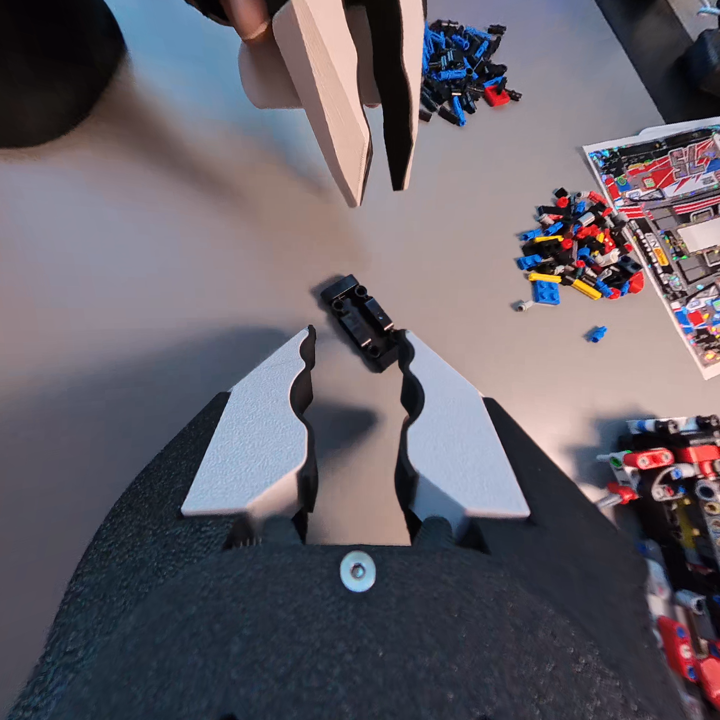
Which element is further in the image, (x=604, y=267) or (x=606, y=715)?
(x=604, y=267)

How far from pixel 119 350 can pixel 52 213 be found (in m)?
0.084

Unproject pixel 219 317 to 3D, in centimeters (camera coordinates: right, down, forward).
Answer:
(-7.5, -2.3, 16.1)

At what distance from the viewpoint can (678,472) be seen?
160 mm

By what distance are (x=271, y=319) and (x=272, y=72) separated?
0.345 feet

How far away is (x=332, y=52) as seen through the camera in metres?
0.103

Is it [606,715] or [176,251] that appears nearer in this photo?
[606,715]

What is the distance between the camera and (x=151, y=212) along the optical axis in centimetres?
16.8

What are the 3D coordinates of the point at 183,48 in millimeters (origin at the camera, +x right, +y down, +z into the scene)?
(-116, -205, 199)

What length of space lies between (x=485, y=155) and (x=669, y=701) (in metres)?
0.282

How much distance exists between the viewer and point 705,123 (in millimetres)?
294

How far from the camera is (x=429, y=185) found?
8.34 inches

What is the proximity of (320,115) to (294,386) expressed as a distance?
0.334ft

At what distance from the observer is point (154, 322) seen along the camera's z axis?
0.154m

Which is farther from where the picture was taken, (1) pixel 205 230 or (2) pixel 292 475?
(1) pixel 205 230

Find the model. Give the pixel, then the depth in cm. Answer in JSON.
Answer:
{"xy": [678, 487], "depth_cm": 15.8}

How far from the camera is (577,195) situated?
235 millimetres

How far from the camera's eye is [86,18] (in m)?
0.173
